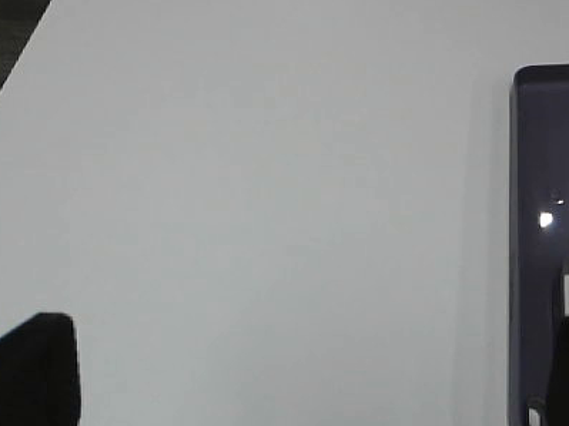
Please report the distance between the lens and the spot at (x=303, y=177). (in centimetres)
45.5
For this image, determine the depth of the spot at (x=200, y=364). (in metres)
0.381
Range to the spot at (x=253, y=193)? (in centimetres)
44.8
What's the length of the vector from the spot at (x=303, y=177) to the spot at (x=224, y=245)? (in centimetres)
7.0
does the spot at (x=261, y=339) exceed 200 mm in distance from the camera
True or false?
true
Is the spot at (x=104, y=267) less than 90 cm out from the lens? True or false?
true
